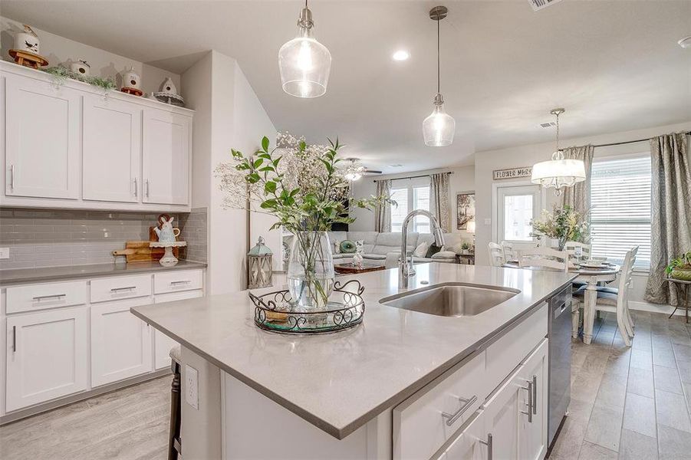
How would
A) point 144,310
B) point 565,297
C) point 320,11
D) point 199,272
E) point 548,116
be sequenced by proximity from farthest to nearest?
point 548,116 → point 199,272 → point 320,11 → point 565,297 → point 144,310

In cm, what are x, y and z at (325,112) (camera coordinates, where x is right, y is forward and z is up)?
(-26, 438, 153)

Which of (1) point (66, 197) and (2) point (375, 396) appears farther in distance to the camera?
(1) point (66, 197)

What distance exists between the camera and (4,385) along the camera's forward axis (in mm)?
2064

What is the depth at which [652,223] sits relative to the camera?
4.91 m

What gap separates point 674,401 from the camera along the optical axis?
2371 mm

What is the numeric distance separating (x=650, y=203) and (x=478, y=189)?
8.65ft

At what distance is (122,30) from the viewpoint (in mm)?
2570

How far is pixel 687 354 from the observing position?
127 inches

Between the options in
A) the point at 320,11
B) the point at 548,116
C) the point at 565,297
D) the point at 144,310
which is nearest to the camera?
the point at 144,310

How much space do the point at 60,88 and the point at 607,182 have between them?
22.8 ft

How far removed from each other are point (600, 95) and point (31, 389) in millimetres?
5745

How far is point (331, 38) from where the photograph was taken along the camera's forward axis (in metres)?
2.68

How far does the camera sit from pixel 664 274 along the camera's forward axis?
188 inches

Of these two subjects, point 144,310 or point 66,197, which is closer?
point 144,310

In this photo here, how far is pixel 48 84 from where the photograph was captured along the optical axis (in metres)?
2.38

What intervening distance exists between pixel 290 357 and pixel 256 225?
2.65 metres

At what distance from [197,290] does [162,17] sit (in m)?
2.11

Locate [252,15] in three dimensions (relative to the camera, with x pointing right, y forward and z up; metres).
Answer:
(-0.66, 2.39, 1.53)

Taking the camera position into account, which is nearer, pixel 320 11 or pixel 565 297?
pixel 565 297

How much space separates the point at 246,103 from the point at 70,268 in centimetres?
208

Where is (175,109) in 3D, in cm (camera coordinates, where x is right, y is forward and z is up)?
(-152, 301, 108)

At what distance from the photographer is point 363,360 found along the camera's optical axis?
82cm
